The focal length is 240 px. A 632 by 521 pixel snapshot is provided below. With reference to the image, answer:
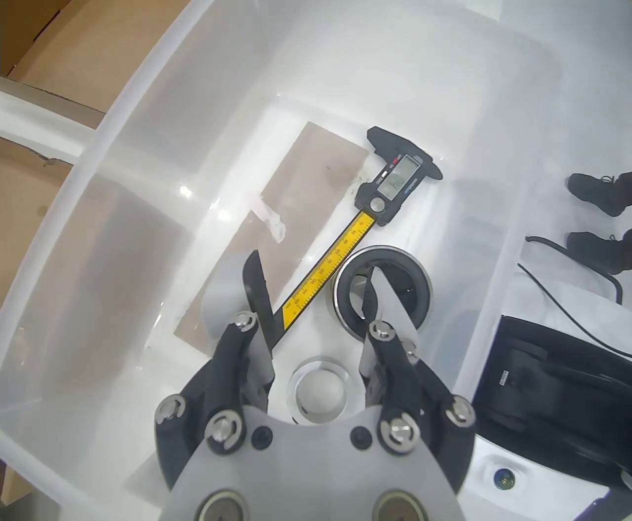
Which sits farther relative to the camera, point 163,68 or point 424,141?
point 424,141

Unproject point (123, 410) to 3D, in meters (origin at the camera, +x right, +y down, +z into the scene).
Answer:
(-0.150, 0.112, 0.179)

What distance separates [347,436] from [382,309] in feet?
0.18

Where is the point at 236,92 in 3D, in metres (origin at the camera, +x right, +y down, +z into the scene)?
(-0.066, -0.158, 0.202)

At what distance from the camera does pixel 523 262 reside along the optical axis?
35.35 inches

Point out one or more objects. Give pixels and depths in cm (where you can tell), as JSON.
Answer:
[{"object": "silver ring", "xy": [316, 391]}, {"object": "digital caliper", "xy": [395, 179], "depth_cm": 18.9}, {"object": "black ring bearing", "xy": [421, 292]}]

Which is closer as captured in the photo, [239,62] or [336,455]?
[336,455]

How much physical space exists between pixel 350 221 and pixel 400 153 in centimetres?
7.0

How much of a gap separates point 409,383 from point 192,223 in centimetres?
19.8

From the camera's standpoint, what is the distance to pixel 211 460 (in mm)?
55

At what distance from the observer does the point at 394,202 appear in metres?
0.19

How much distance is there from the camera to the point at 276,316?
18.0 cm

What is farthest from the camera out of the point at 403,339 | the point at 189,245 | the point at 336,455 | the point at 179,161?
the point at 189,245

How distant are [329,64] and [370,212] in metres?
0.16

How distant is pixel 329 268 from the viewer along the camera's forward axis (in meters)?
0.18

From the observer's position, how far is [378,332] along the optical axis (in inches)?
3.64

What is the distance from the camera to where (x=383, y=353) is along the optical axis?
0.274 ft

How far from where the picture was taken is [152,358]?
0.603 feet
